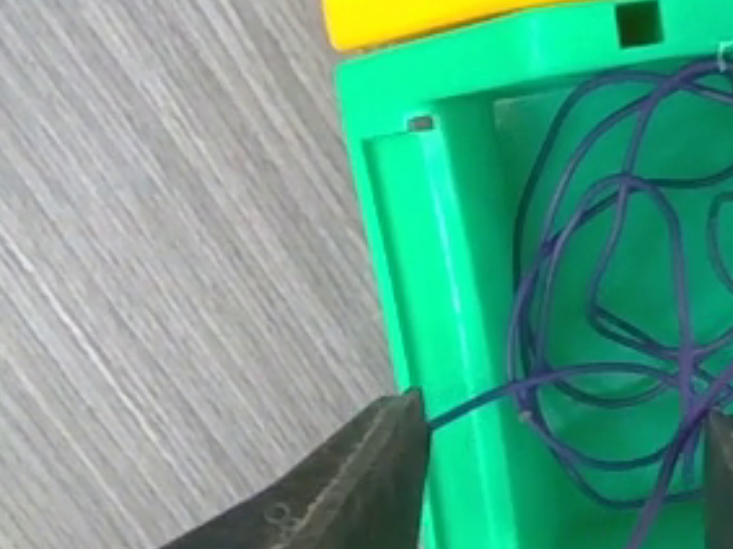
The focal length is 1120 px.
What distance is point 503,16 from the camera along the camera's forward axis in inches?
6.84

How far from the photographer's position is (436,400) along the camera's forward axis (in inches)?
8.71

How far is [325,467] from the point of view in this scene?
11.9 cm

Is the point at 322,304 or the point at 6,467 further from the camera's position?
the point at 6,467

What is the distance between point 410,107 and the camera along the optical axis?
0.204 meters

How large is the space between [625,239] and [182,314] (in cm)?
10.3

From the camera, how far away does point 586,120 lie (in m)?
0.240

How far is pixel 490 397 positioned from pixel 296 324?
0.220ft

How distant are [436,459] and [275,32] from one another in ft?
0.330

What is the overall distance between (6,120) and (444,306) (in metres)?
0.116

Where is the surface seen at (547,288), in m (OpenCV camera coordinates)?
(0.040, 0.003, 0.244)

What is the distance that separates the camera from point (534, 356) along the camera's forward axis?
9.71 inches

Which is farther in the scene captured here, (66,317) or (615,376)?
(66,317)

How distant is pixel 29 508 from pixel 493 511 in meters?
0.124

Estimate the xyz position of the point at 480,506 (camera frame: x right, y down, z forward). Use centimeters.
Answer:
(2.3, 4.5, 21.7)

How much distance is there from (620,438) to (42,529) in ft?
0.458

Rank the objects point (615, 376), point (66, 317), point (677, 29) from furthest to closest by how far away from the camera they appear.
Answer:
point (66, 317), point (615, 376), point (677, 29)

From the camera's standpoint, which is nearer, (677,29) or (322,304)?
(677,29)

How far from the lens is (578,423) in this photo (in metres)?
0.252

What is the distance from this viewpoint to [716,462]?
12.9cm

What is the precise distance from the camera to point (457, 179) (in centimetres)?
21.0

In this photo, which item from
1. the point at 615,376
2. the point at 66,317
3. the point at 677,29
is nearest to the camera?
the point at 677,29

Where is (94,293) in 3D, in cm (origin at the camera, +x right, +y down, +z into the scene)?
(-6.0, 0.5, 27.3)
